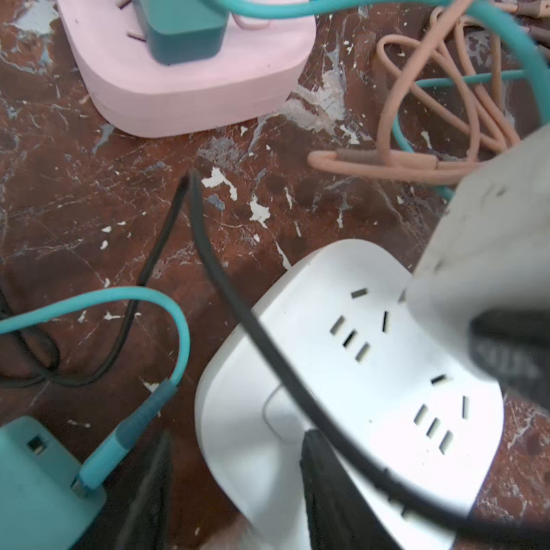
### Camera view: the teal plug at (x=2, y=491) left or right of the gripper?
left

